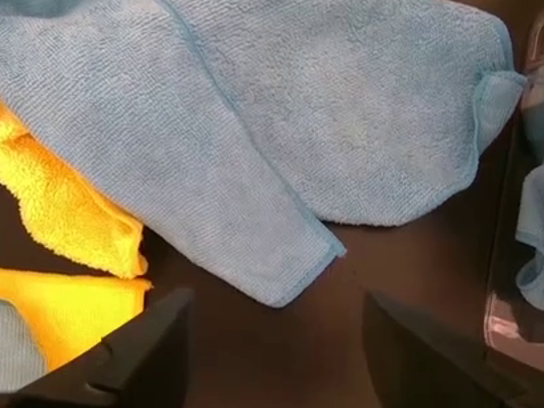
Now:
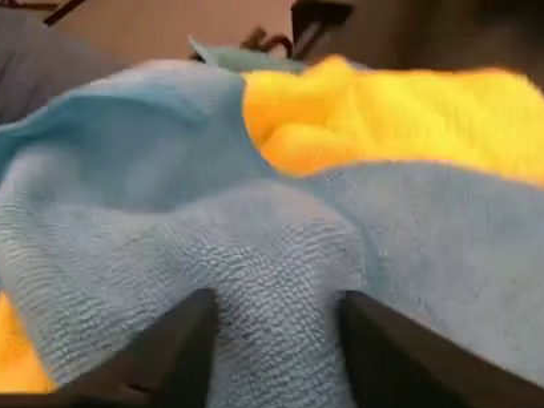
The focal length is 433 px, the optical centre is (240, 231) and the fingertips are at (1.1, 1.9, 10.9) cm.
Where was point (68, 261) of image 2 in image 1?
[5, 53]
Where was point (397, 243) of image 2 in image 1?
[201, 17]
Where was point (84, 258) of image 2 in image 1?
[14, 49]
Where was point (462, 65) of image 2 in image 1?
out of view
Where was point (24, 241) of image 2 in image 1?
out of view
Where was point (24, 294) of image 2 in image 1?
out of view
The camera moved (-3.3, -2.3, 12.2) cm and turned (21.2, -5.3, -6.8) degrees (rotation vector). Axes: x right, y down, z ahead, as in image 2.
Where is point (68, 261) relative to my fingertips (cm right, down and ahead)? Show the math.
Same point in image 1: (5, 53)
Lens distortion: too large to triangulate
Estimated depth ≈ 11.6 cm
Right of the camera = (x - centre x) × depth / focal length = (68 - 240) × 11.6 / 433 = -4.6 cm
Down from the camera = (y - centre y) × depth / focal length = (261 - 231) × 11.6 / 433 = 0.8 cm
From the fingertips = (right, down, depth) - fingertips = (-4.6, 0.8, 11.6) - (1.1, 1.9, 10.9) = (-5.7, -1.1, 0.7) cm
Between the fingers? no
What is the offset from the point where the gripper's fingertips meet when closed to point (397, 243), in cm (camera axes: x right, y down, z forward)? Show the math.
Same point in image 1: (201, 17)
Lens distortion: small
Without the rotation = (201, 17) rotated by (-21.2, 5.3, 6.8) degrees = (257, 192)
Disparity in x = 257 - 397 = -140 px
Pixels from centre = 257 - 240 = 17 px
Depth = (focal length × move right - pixels from centre × move ahead) / disparity = (433 × (-3.3) - 17 × 12.2) / (-140) = (-1428.9 - 207.4) / (-140) = -1636.3 / (-140) = 11.7 cm
Right of the camera = (x - centre x) × depth / focal length = (397 - 240) × 11.7 / 433 = 4.2 cm
Down from the camera = (y - centre y) × depth / focal length = (243 - 231) × 11.7 / 433 = 0.3 cm
From the fingertips = (right, down, depth) - fingertips = (4.2, 0.3, 11.7) - (1.1, 1.9, 10.9) = (3.1, -1.6, 0.8) cm
Between the fingers? maybe
